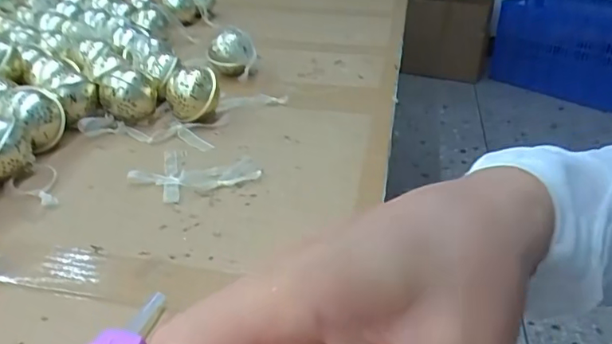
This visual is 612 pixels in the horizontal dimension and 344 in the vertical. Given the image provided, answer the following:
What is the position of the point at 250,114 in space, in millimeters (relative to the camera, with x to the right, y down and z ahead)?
(-60, -63, 577)

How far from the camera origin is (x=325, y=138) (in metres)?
0.531

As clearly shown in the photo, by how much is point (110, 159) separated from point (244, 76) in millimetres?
233

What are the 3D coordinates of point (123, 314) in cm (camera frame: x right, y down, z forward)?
(-11.1, 8.7, 32.4)

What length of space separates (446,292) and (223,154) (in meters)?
0.392

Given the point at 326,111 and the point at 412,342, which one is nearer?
the point at 412,342

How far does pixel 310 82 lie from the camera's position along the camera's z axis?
27.01 inches

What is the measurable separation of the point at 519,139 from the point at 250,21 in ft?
6.145

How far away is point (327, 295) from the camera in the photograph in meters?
0.131

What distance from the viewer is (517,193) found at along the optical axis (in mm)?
170

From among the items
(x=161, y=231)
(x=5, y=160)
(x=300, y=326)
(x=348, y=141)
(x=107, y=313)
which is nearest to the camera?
(x=300, y=326)

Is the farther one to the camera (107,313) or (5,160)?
(5,160)

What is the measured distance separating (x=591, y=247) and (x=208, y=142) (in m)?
0.396

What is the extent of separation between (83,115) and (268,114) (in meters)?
0.190

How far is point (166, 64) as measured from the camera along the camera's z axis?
582 mm

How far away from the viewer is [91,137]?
1.732 ft

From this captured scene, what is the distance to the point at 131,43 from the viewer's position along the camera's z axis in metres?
0.648

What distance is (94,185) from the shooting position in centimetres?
44.8

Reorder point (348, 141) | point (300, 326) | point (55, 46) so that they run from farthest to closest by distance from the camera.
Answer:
point (55, 46) → point (348, 141) → point (300, 326)

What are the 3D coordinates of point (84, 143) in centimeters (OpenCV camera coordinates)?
(-21.8, -2.8, 52.2)

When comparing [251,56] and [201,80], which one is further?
[251,56]

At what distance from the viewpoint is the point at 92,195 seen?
436 mm

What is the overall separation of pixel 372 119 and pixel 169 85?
21.9cm
